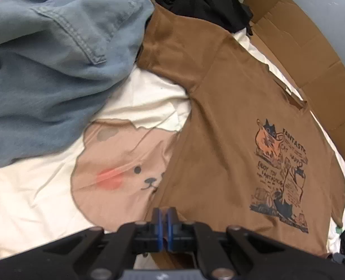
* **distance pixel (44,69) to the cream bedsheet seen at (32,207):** 16.8cm.
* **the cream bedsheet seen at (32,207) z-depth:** 19.5cm.
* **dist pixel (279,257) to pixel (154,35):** 36.2cm.
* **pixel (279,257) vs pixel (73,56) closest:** Pixel (279,257).
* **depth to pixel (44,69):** 20.6cm.
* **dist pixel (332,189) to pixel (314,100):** 32.4cm.
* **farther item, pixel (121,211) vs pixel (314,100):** Pixel (314,100).
